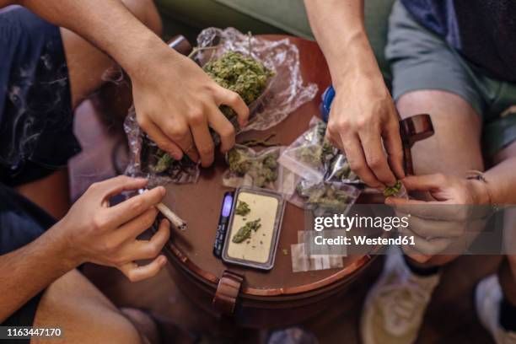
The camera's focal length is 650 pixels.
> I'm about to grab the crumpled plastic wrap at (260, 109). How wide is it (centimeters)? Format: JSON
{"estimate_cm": 17.4}
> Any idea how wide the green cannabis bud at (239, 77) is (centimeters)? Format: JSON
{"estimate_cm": 9.1}
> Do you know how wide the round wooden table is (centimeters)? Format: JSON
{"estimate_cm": 41.2}
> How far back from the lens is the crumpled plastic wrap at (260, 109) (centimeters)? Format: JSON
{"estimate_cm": 100.6}
